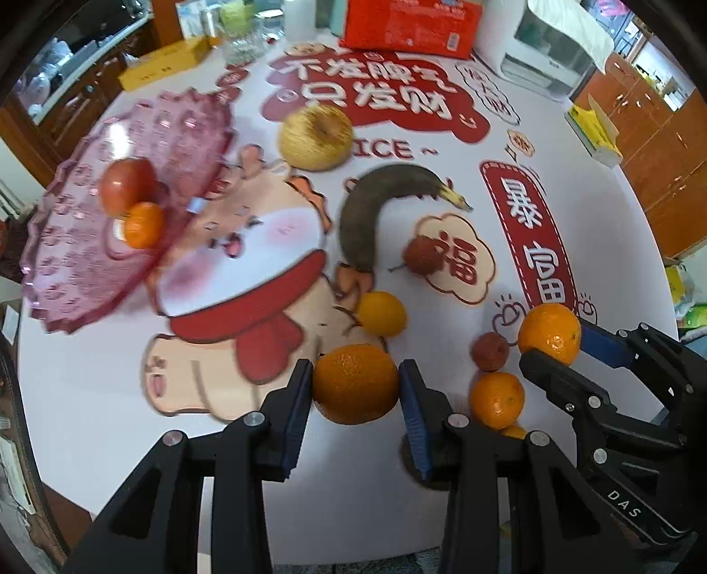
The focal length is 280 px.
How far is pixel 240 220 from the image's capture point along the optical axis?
0.768 ft

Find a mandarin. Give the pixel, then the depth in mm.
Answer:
(143, 224), 185 mm

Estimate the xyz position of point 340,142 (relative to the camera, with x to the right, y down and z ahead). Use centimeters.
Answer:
(-1.2, -13.1, 22.7)

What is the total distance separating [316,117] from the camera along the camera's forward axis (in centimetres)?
21.2

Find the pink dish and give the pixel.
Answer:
(82, 281)

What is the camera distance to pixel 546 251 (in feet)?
0.85

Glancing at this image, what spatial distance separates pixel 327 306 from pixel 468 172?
22.4 cm

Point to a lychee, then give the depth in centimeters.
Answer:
[421,256], 21.0 centimeters

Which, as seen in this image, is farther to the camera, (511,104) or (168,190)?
(511,104)

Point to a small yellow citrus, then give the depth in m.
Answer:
[381,314], 0.191 m

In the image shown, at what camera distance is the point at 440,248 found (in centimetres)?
24.3

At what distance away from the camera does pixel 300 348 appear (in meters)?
0.20

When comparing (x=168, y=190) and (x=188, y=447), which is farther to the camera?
(x=168, y=190)

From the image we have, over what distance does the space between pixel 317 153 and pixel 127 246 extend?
8.37 inches

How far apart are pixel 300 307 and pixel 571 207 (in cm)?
38.7

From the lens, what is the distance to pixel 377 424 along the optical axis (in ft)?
0.62

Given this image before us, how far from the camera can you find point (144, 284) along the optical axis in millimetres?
204

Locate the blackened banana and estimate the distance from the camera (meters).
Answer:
(367, 213), 0.219 meters

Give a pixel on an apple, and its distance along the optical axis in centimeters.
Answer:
[128,185], 18.0 centimeters

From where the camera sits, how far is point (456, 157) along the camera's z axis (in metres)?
0.29

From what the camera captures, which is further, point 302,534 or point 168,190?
point 168,190

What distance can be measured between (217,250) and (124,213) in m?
0.11

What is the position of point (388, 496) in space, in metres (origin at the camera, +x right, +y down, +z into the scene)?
(0.027, 0.161, 0.169)
